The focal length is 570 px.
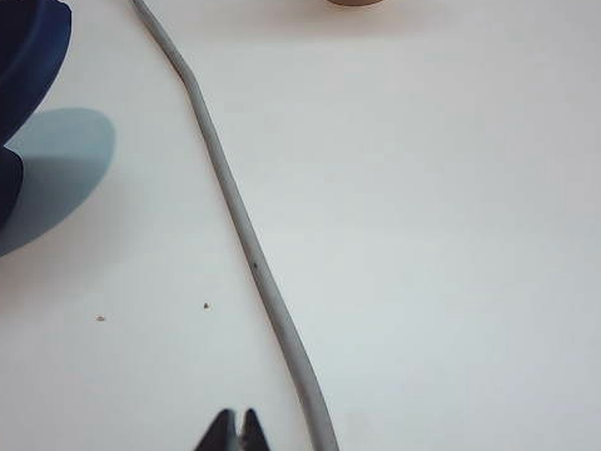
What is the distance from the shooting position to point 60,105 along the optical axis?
1.125 feet

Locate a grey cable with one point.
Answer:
(223, 165)

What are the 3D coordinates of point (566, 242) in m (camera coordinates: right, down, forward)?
(0.109, 0.007, 0.236)

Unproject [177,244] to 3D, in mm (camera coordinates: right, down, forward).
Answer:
(-55, 9, 254)

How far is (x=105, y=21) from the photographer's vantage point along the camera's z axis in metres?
0.421

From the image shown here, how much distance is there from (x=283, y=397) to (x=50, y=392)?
85 mm

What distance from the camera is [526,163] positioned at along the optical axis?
27.1 cm

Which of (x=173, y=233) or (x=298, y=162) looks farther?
(x=298, y=162)

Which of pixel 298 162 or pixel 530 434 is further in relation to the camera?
pixel 298 162

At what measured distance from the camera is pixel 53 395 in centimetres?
20.7

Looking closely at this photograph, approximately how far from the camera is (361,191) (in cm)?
26.8

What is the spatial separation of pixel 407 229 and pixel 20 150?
216mm

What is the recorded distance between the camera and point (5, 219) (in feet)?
0.865

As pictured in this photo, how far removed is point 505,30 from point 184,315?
0.891 feet

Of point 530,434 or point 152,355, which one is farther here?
point 152,355

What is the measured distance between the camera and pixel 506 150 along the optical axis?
27.9 cm

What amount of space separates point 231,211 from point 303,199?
0.034 meters

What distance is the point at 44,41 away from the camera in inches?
8.99
